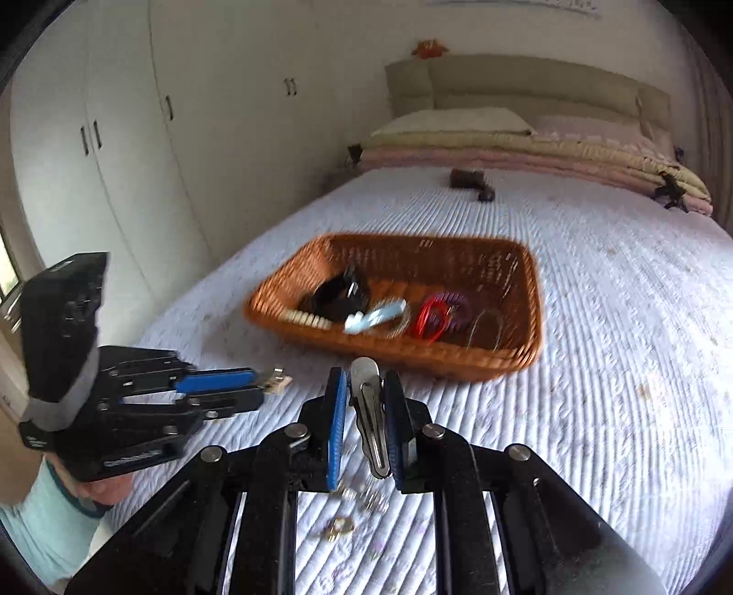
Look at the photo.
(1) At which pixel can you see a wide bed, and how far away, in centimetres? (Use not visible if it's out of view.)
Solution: x=595, y=284, 30 centimeters
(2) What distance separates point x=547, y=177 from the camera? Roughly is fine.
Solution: 78 centimeters from the camera.
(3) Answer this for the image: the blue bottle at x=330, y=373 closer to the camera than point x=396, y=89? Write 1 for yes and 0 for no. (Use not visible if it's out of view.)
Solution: not visible
